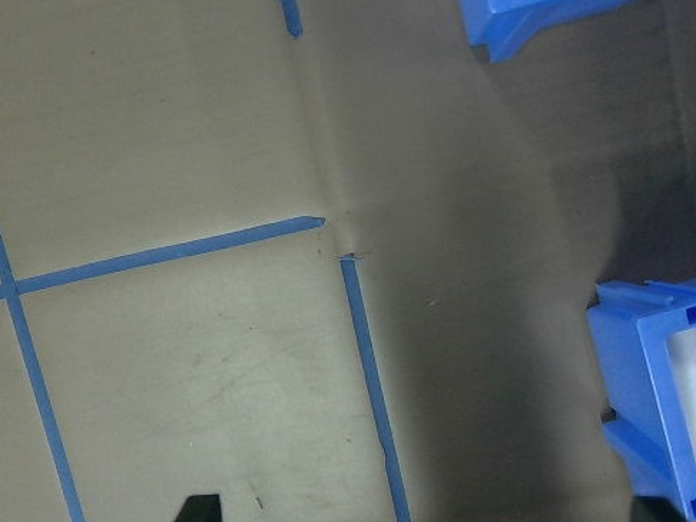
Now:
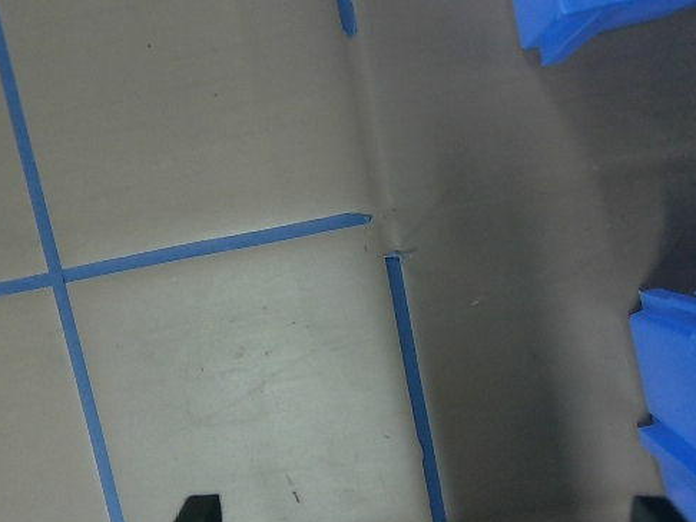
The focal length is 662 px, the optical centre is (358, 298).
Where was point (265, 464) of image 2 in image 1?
[228, 471]
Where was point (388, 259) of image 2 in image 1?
[343, 262]
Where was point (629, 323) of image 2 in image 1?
[587, 318]
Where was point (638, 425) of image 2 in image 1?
[601, 421]
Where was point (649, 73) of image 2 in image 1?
[600, 66]
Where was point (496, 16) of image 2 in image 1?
[443, 12]
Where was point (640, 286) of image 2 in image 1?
[597, 280]
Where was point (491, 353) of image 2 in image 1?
[451, 354]
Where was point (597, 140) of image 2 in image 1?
[550, 136]
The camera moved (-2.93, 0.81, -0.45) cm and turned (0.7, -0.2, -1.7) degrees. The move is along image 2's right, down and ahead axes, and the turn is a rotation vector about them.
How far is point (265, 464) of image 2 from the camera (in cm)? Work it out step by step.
Match in image 1: (228, 471)
Lens distortion: small
Corrected for the turn = (228, 471) rotated by (-0.7, 0.2, 1.7) degrees = (225, 476)
Parallax in x = 225 - 265 = -40 px
Pixels from centre = 225 - 358 = -133 px
Depth = (focal length · move right - pixels from centre · move ahead) / parallax = (662 · (-2.93) - (-133) · (-0.45)) / (-40) = (-1939.66 - 59.85) / (-40) = -1999.51 / (-40) = 50.0 cm
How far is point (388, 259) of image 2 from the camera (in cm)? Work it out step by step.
Match in image 1: (343, 262)
Lens distortion: small
Corrected for the turn = (343, 262) rotated by (-0.7, 0.2, 1.7) degrees = (346, 270)
Parallax in x = 346 - 388 = -42 px
Pixels from centre = 346 - 358 = -12 px
Depth = (focal length · move right - pixels from centre · move ahead) / parallax = (662 · (-2.93) - (-12) · (-0.45)) / (-42) = (-1939.66 - 5.4) / (-42) = -1945.06 / (-42) = 46.3 cm
